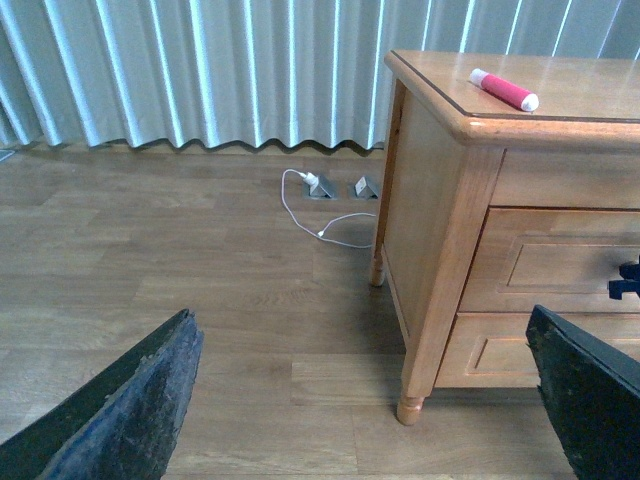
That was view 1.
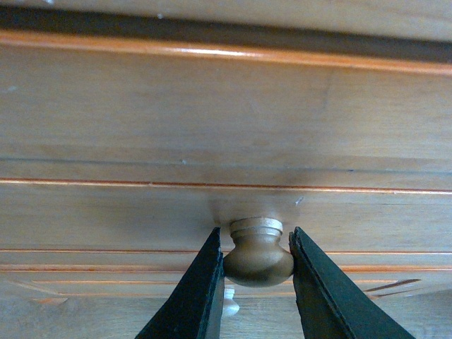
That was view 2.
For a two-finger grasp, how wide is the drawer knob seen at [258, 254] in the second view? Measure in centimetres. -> 1.9 centimetres.
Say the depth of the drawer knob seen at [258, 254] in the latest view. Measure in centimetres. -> 8.4 centimetres.
